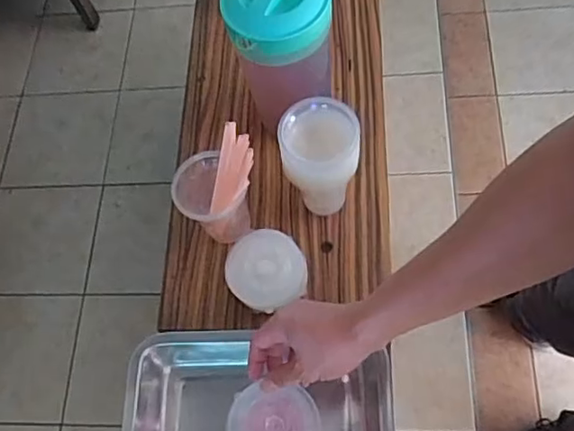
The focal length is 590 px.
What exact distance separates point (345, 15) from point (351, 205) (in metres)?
0.32

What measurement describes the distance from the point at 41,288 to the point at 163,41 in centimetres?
76.5

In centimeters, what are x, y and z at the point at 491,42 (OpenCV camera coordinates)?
(56.4, -47.6, 163.8)

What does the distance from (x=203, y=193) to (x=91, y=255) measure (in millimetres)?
793

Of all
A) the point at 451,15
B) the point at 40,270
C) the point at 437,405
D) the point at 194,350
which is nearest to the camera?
the point at 194,350

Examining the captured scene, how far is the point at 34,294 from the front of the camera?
142.8 cm

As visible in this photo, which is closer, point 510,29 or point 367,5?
point 367,5

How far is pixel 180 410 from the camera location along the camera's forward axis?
709mm

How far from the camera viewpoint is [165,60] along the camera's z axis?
5.498ft

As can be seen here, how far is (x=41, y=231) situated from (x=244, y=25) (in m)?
1.06

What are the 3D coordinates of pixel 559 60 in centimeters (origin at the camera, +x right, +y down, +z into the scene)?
(73.2, -41.6, 159.9)

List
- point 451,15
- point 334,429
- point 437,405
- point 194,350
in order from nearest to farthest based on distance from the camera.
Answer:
point 194,350 → point 334,429 → point 437,405 → point 451,15

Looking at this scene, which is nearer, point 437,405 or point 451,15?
point 437,405

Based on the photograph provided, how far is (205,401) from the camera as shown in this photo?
71.1 centimetres

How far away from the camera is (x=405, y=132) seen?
1456mm

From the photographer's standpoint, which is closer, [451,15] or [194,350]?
[194,350]

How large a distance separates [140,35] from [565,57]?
1181mm

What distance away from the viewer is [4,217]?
1526 mm

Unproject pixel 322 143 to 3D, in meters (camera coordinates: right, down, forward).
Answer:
(0.039, -0.080, 0.659)

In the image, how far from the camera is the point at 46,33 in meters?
1.75

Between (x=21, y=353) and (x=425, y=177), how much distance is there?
103.5 cm

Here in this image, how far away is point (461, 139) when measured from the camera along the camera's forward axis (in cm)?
151.6

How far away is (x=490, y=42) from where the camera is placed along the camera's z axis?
5.372 feet
